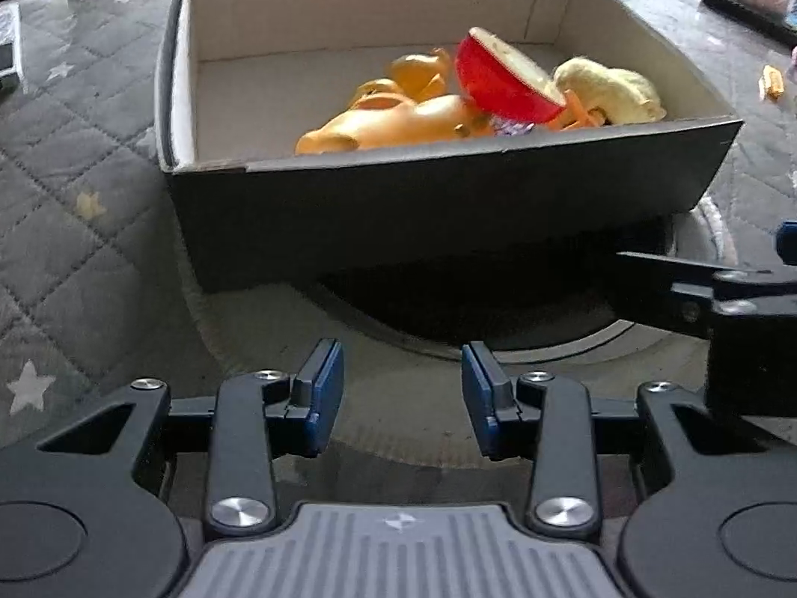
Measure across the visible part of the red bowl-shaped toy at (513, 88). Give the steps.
True size ≈ 5.4 cm
Edge pixels: (457, 51), (555, 116)
Size in the image = √((555 - 457)² + (116 - 51)²) = 118 px
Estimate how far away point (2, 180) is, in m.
0.261
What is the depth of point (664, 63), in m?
0.303
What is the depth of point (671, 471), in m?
0.067
